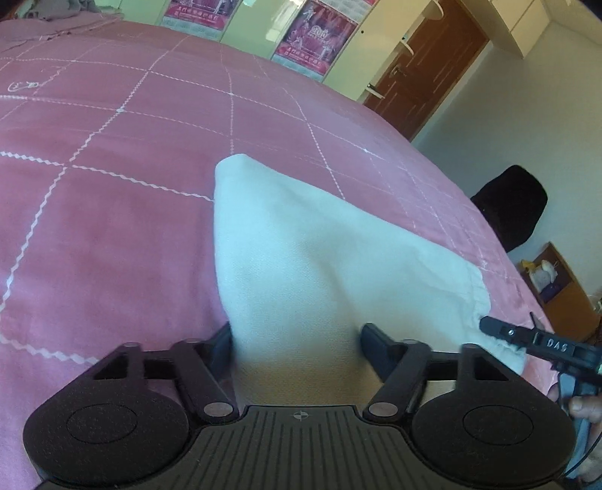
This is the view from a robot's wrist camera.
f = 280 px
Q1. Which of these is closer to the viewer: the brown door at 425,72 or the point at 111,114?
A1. point at 111,114

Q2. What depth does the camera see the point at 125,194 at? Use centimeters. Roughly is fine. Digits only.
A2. 18

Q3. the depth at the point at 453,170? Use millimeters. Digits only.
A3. 2476

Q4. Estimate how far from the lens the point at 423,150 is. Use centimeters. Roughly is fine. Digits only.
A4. 279

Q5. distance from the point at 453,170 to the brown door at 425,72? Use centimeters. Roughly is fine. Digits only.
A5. 107

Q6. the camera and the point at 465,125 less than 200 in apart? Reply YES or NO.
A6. YES

